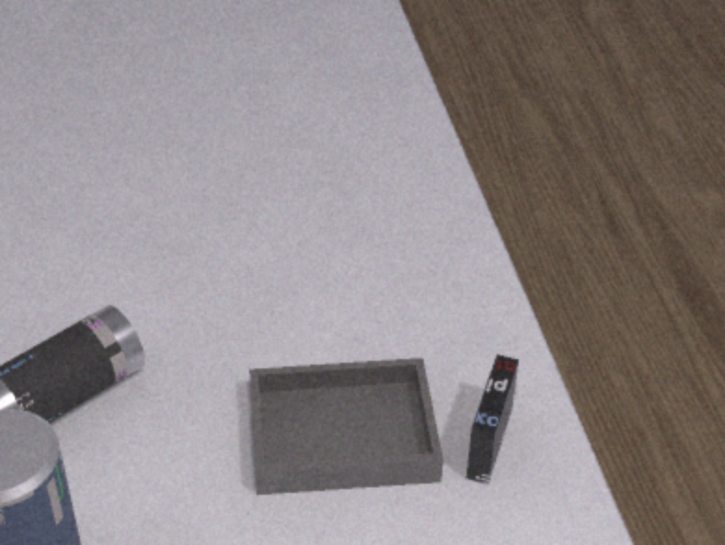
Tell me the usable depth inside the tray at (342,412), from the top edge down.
0.02m
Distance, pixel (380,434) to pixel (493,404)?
0.09m
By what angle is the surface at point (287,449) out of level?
0°
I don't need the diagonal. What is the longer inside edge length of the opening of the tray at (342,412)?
0.11m
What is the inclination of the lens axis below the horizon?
43°
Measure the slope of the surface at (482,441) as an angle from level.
90°
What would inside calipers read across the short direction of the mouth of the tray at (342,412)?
0.08m
